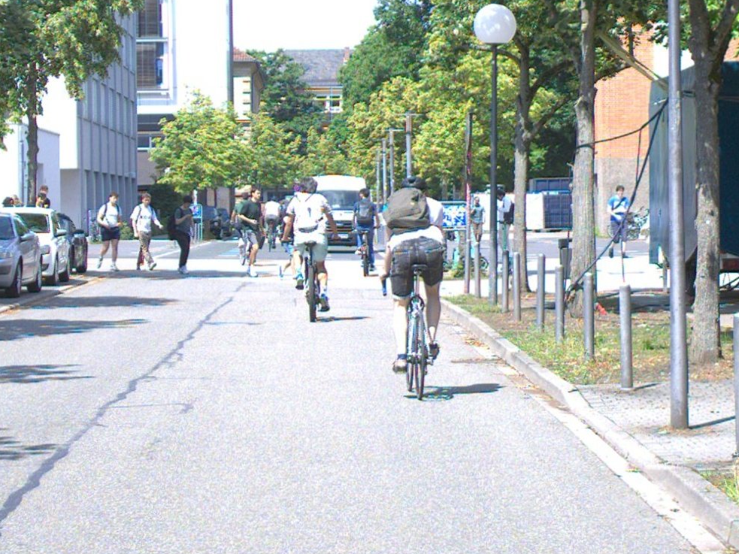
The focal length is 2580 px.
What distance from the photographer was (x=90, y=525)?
39.8 feet

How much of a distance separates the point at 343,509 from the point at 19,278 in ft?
95.1

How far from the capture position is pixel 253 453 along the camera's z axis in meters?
15.4

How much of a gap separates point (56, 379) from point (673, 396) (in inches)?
236

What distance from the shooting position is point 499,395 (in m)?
20.1

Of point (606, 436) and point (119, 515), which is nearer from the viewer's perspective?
point (119, 515)

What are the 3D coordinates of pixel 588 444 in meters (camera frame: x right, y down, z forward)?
(1.35, 1.03, 15.94)

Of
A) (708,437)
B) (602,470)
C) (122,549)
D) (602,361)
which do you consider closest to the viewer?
(122,549)

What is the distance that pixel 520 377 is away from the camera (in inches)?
874

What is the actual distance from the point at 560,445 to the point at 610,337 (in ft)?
31.5

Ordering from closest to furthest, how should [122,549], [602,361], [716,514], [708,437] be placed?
[122,549], [716,514], [708,437], [602,361]

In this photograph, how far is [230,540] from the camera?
38.0ft

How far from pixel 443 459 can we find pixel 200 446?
5.42 feet

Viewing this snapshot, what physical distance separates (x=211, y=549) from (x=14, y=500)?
2.18 meters

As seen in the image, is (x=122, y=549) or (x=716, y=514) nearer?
(x=122, y=549)

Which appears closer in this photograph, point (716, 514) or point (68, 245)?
point (716, 514)

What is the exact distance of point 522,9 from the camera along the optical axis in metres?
33.2

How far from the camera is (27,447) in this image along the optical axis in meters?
15.9

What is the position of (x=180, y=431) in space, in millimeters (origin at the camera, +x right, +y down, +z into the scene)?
(-1251, 1012, 16982)

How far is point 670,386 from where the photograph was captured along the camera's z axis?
19275mm

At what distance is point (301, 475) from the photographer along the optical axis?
14228mm

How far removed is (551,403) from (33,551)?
846 cm

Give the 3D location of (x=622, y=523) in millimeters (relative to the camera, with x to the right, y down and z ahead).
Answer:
(1194, 1151, 12173)
